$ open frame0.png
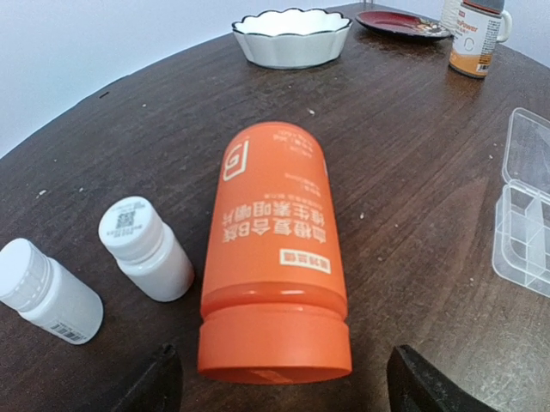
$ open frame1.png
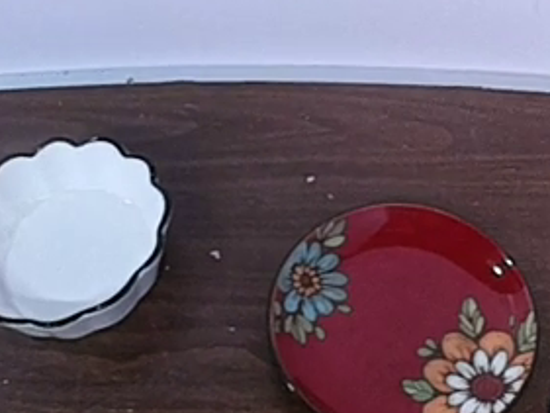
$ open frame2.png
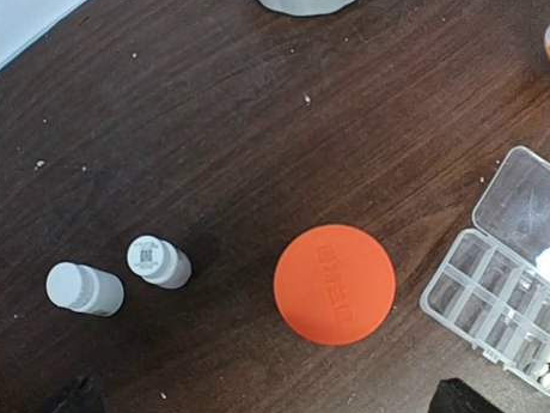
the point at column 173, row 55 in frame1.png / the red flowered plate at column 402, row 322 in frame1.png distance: 29.1 centimeters.
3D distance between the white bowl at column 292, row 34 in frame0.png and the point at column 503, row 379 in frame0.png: 31.0 centimeters.
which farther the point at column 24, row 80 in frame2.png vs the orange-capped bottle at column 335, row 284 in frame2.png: The point at column 24, row 80 in frame2.png.
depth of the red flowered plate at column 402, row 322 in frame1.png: 38.5 centimeters.
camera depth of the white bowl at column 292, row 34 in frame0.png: 24.6 centimeters.
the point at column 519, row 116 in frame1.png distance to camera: 49.6 centimeters.
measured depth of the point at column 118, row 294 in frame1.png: 35.3 centimeters.
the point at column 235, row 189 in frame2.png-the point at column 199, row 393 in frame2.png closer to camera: The point at column 199, row 393 in frame2.png.
